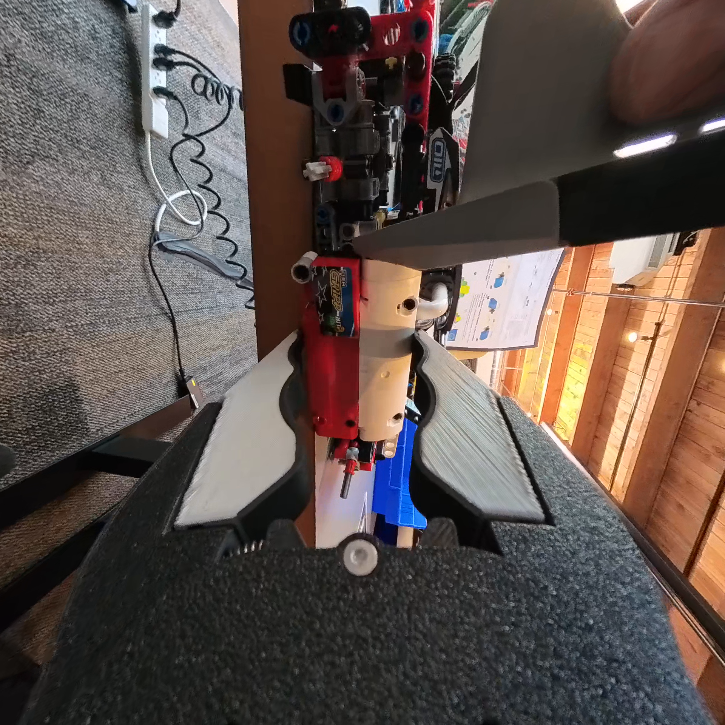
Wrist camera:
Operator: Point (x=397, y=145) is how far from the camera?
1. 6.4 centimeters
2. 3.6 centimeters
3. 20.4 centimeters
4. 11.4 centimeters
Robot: 4
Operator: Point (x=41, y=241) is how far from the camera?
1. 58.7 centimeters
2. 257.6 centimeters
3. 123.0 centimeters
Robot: 1
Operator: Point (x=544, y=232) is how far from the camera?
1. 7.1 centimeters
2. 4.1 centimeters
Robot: 1
